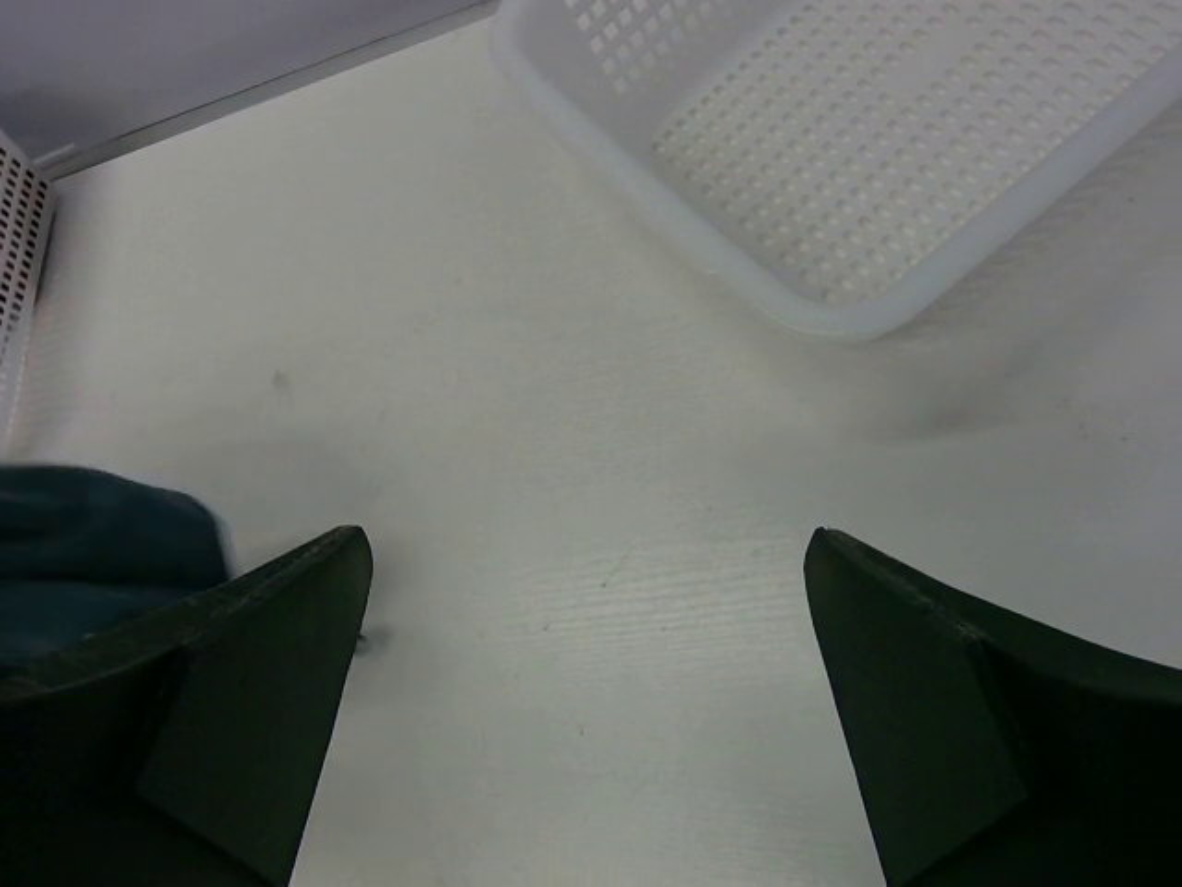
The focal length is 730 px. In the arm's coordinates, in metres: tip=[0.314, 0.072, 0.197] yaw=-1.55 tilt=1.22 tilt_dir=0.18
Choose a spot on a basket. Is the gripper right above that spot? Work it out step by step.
Basket: pixel (839, 152)
Where the gripper would land: (756, 613)
Gap right in the image ≈ 0.060 m
Gap up in the image ≈ 0.231 m
Image right, in the arm's axes = (cos(yaw), sin(yaw)) = (cos(-1.55), sin(-1.55)) = (0.021, -1.000)
Image up, in the arm's axes = (-sin(yaw), cos(yaw)) = (1.000, 0.021)
Move = gap right × image right + gap up × image up = 0.060 × (0.021, -1.000) + 0.231 × (1.000, 0.021) = (0.232, -0.055) m
Target = tip + move = (0.314, 0.072) + (0.232, -0.055) = (0.546, 0.017) m
Length of the move = √(0.232² + (-0.055)²) = 0.238 m
Lined up (within 0.02 m)? 0.238 ≥ 0.02, so no
